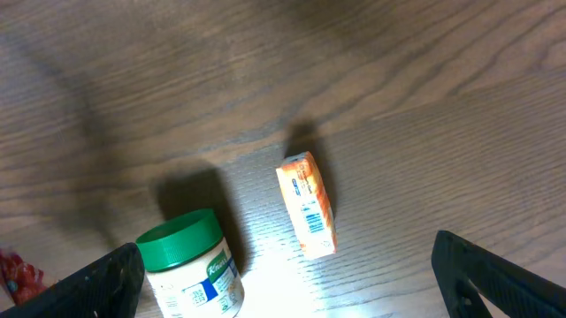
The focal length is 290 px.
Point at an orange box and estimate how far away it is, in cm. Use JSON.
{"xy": [305, 197], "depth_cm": 20.7}
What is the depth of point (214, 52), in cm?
25.2
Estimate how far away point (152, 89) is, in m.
0.260
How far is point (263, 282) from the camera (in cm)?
27.4
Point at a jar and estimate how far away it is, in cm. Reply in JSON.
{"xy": [193, 276], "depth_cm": 20.9}
